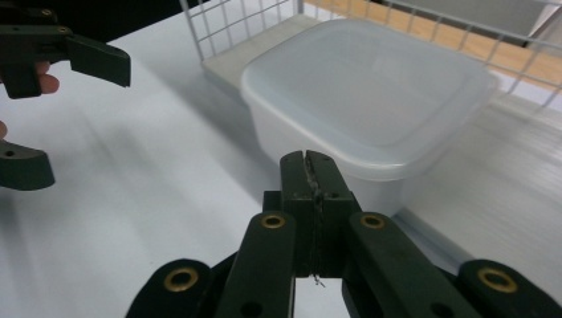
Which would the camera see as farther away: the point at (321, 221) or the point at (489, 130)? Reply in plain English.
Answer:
Farther: the point at (489, 130)
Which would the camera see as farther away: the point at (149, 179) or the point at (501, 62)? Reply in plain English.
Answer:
Farther: the point at (501, 62)
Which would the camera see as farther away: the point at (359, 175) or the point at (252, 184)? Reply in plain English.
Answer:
Farther: the point at (252, 184)
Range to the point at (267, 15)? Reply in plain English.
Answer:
Roughly 16.1 in from the viewpoint.
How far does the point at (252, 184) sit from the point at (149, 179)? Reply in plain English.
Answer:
About 3.5 in.
